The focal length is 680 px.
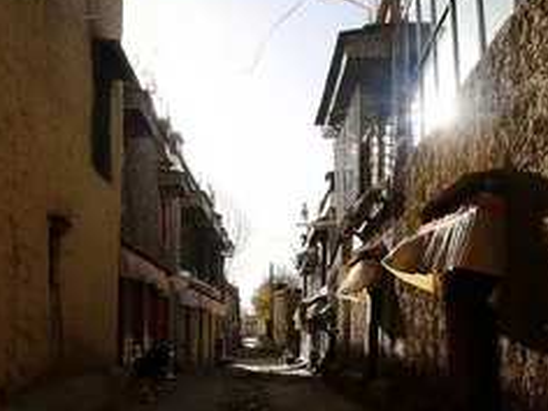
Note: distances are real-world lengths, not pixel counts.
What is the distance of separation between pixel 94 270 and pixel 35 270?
2847 mm

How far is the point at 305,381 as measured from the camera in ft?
63.2

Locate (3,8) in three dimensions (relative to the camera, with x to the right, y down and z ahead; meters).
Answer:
(-2.77, -1.98, 6.93)

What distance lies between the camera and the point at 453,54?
356 inches

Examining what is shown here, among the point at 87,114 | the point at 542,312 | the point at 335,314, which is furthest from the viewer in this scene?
the point at 335,314

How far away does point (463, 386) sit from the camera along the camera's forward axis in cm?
721

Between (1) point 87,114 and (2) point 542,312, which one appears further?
(1) point 87,114

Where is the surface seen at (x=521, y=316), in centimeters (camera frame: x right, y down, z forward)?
(197, 91, 553)

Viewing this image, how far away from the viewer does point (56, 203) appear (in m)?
8.49

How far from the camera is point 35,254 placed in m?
7.55

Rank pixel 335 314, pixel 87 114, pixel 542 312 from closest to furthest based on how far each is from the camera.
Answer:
pixel 542 312 < pixel 87 114 < pixel 335 314

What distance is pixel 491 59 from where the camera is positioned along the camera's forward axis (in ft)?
23.8

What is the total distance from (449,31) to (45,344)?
650cm

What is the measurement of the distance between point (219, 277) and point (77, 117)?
1088 inches

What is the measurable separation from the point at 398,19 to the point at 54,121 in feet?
23.7

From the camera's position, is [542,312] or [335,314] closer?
[542,312]

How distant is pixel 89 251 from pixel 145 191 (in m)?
7.26

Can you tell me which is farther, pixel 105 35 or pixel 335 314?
pixel 335 314

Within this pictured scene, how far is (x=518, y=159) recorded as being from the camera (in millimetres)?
6336

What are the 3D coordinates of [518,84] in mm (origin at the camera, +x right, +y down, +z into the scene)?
(2176, -1052, 6435)

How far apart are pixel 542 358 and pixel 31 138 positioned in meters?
5.71

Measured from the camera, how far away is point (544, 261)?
551 centimetres

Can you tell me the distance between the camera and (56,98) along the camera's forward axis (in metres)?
8.70
